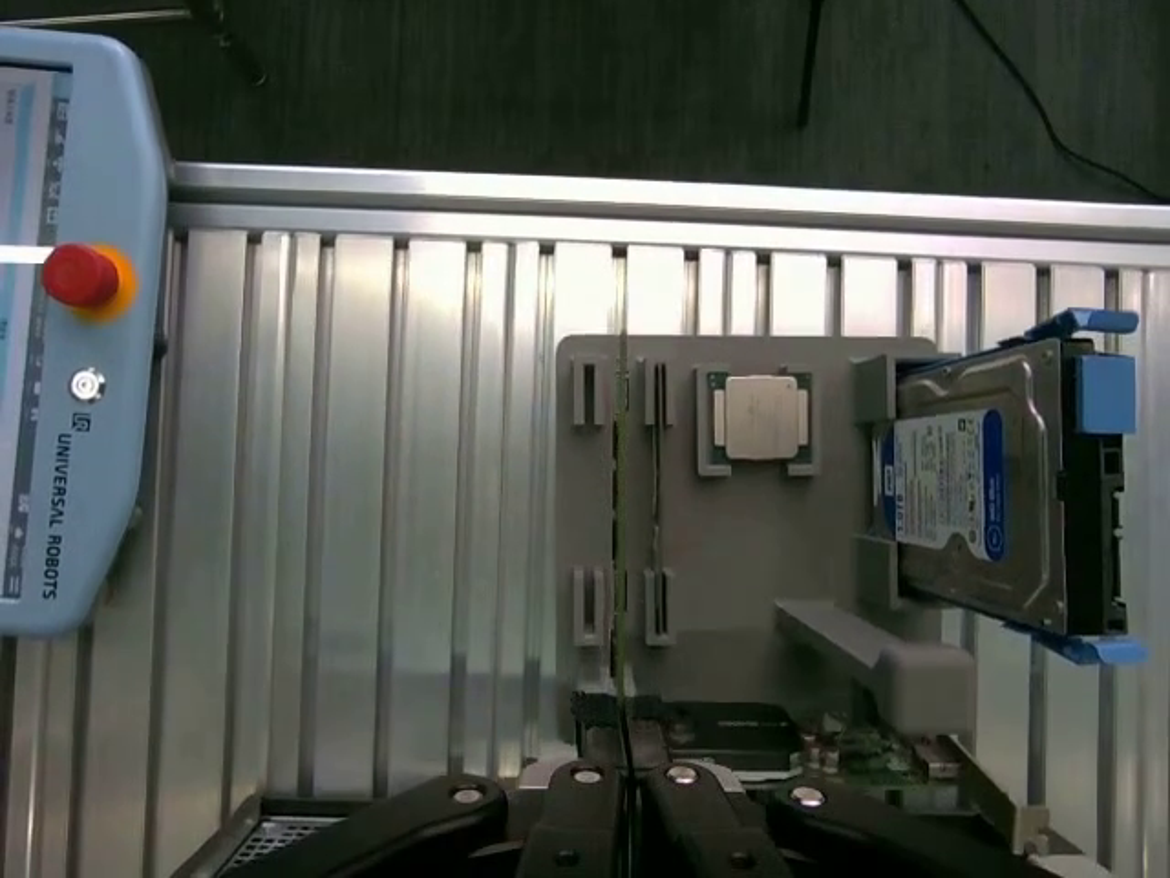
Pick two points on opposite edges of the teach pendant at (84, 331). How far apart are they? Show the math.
True span ≈ 28.7 cm
Opposite edges: (84, 35), (84, 621)
Span in pixels = 621 − 35 = 586 px
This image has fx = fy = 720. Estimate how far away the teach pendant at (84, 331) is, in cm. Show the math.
Depth = focal length × true span ÷ span in pixels = 720 × 28.7 ÷ 586 = 35.3 cm
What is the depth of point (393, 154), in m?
1.235
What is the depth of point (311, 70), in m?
1.239
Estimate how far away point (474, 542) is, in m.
0.387
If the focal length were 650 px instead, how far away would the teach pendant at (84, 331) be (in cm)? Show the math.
Depth = focal length × true span ÷ span in pixels = 650 × 28.7 ÷ 586 = 31.8 cm
